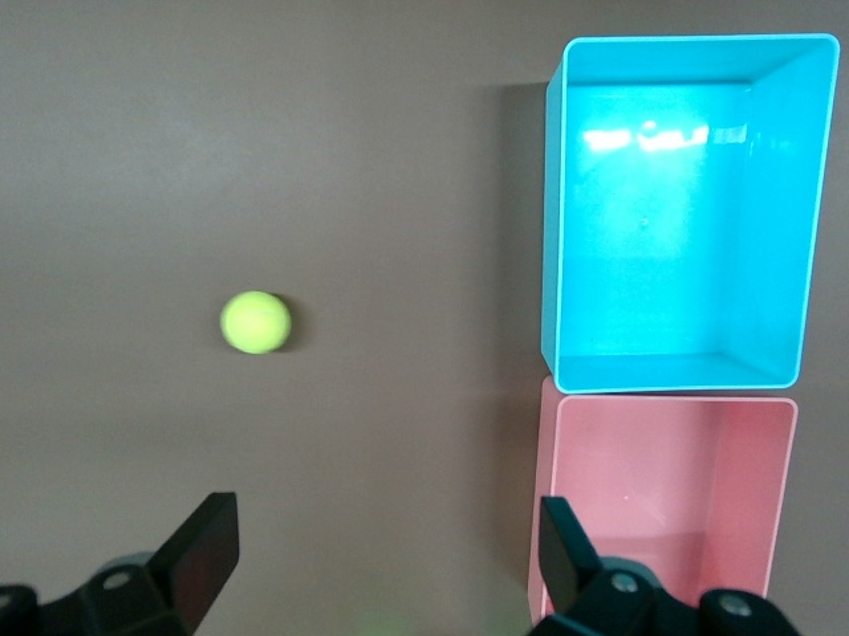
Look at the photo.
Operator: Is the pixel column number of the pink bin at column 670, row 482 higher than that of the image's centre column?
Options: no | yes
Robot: yes
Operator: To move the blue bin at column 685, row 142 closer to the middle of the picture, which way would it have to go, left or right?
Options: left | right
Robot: left
